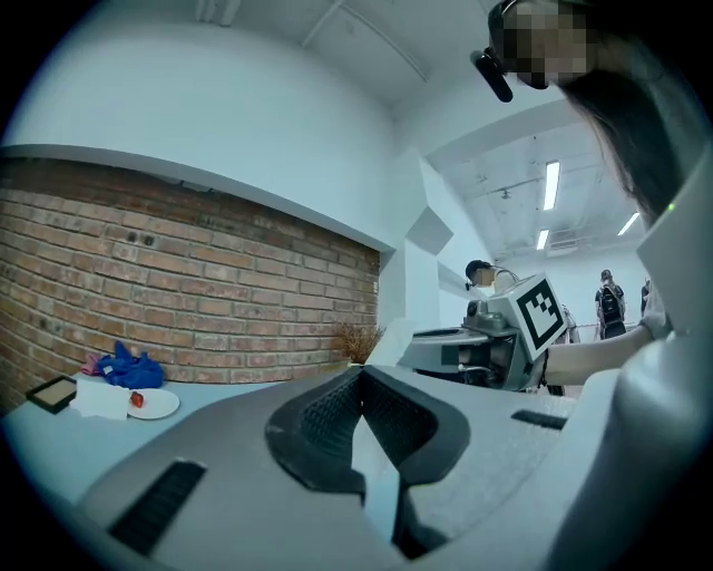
What's the depth of point (x=361, y=231) in this frame, in cm? Tell me briefly.
It's roughly 77.5 centimetres from the lens.
Find the distance between point (x=402, y=196) and the camera. Answer in cm. Tell me briefly.
Depth: 95.0 centimetres.
distance camera point (x=455, y=199)
Answer in cm. Tell me briefly.
216.4 centimetres, roughly.
Based on this photo, what's the distance between point (x=393, y=141) and point (x=361, y=231), in cm? Tell me briefly.
Roughly 110.3 centimetres in a straight line.
If I drew a straight line from point (x=455, y=199) to point (x=469, y=363), how long would it be, in cm? Tell me briefly.
They're about 279.3 centimetres apart.
What is the Euclidean distance between point (x=223, y=191) and point (x=402, y=196), in cm? Tell me briefly.
About 92.6 centimetres, straight-line.
